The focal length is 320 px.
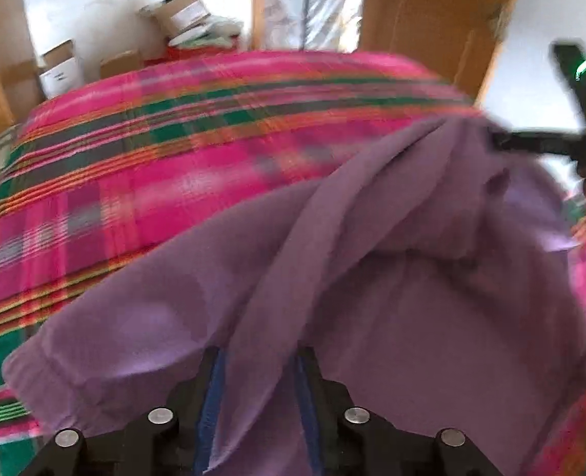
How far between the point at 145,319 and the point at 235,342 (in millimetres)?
42

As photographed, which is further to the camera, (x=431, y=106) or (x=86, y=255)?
(x=431, y=106)

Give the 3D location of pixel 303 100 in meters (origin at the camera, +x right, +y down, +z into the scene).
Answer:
(0.016, -0.179, 0.385)

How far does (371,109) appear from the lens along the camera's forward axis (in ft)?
1.29

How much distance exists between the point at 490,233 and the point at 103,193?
1.035 ft

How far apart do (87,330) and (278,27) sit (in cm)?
194.0

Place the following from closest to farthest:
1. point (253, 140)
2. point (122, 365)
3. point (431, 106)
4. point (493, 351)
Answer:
1. point (122, 365)
2. point (493, 351)
3. point (253, 140)
4. point (431, 106)

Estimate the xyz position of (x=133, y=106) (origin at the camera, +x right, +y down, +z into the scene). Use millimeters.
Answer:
(-199, -176, 348)

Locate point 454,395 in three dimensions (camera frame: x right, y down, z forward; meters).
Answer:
(0.101, 0.091, 0.157)

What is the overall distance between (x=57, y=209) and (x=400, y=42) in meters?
1.84

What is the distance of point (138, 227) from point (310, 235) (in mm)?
145

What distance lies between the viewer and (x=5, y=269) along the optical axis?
17.9cm

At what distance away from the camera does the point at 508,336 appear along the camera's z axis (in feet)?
0.60

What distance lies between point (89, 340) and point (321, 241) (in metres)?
0.11

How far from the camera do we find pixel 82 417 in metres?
0.10

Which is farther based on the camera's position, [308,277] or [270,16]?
[270,16]

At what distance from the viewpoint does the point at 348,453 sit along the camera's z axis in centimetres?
6.4

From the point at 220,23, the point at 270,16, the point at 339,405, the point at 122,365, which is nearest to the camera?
the point at 339,405

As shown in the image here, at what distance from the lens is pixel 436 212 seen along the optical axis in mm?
197

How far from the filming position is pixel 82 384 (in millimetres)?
107

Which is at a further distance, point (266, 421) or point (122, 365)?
point (266, 421)

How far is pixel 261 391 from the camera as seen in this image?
0.395ft

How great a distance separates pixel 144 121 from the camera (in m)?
0.32
